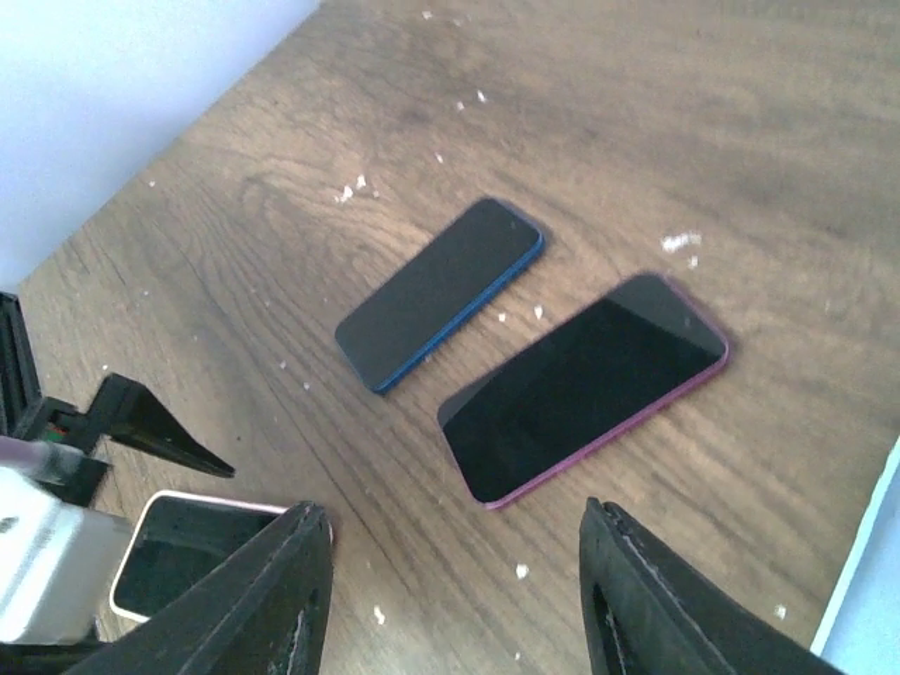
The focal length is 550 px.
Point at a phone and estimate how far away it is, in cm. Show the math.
Location: (492, 242)
Edges: (353, 365), (523, 215)
Apparent span = √((523 − 353)² + (365 − 215)²) = 227 px
Real span ≈ 14.8 cm
Depth = focal length × real span / apparent span = 550 × 14.8 / 227 = 35.9 cm
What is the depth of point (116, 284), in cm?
55.9
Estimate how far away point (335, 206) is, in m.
0.468
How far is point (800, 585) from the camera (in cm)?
21.2
